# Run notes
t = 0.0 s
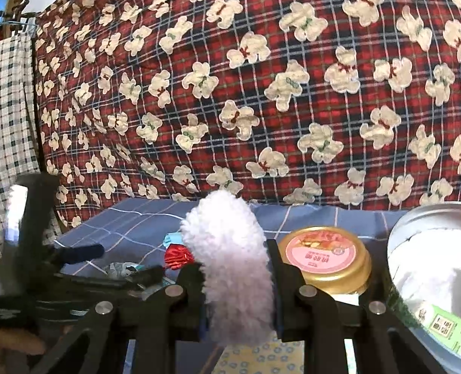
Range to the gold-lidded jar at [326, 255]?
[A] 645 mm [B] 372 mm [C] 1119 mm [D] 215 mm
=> [D]
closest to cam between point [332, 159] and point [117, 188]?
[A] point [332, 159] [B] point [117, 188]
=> [A]
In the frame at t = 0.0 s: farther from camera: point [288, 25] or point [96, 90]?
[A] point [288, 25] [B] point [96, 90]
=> [B]
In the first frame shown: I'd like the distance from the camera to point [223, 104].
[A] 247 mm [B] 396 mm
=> [B]
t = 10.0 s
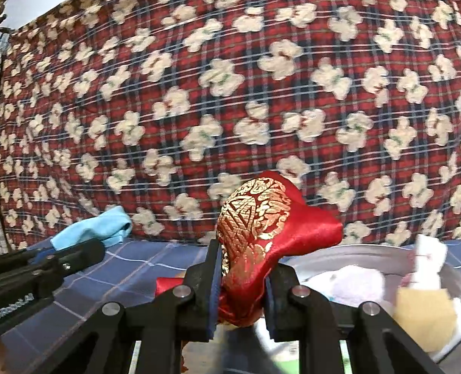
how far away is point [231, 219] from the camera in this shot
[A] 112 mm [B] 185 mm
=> [A]
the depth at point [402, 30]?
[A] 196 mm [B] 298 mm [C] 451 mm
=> [B]
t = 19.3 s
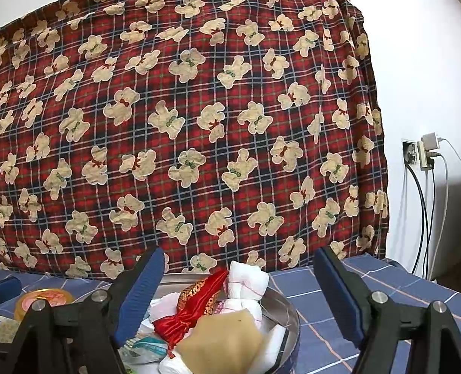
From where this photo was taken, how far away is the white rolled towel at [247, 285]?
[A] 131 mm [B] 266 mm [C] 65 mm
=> [B]
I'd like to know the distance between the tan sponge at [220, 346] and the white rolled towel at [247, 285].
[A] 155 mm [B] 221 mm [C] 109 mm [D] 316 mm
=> [C]
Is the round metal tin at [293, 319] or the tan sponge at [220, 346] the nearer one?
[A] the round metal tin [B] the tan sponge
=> [B]
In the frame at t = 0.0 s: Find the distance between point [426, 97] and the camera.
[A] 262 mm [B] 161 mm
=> [A]
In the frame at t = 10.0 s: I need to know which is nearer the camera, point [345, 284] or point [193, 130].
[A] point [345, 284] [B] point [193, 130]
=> [A]
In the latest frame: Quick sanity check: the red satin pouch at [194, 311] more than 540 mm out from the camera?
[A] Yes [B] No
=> [B]
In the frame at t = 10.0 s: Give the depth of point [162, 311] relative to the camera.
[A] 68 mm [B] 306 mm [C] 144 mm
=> [A]
